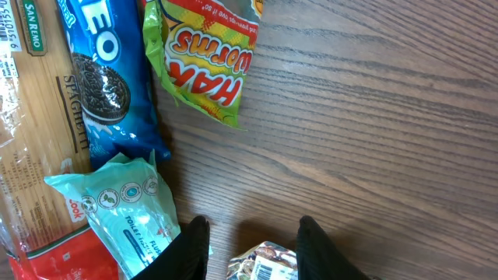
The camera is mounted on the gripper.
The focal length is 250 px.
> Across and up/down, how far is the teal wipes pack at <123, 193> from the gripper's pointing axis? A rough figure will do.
Left 9 cm, then down 4 cm.
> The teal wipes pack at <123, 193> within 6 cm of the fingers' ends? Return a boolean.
False
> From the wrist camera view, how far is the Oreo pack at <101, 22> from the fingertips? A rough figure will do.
About 15 cm.
